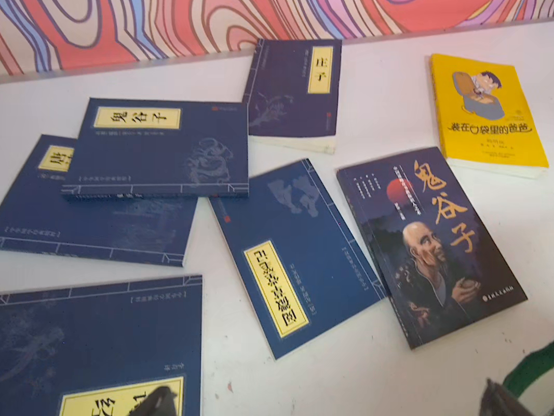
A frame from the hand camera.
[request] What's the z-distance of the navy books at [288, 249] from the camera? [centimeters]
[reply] 38.0
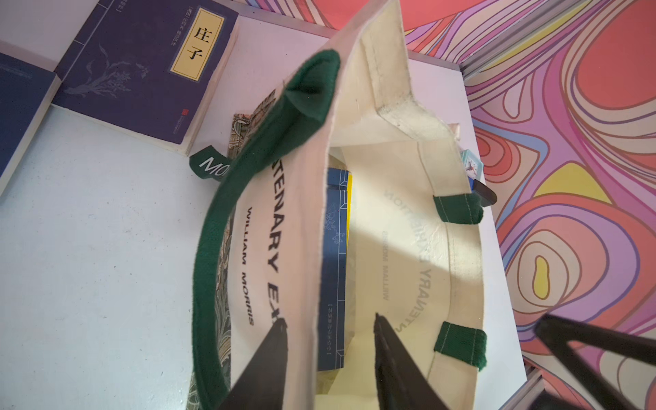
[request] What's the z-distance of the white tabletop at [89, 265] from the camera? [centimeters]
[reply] 22.2
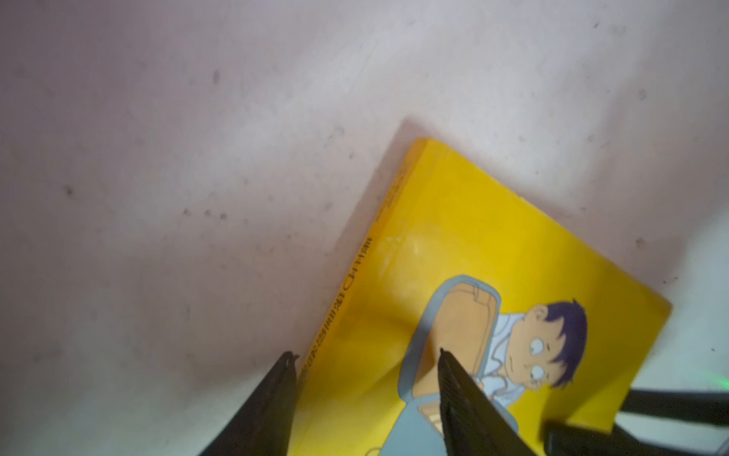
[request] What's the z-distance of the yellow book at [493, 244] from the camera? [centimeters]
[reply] 9.9
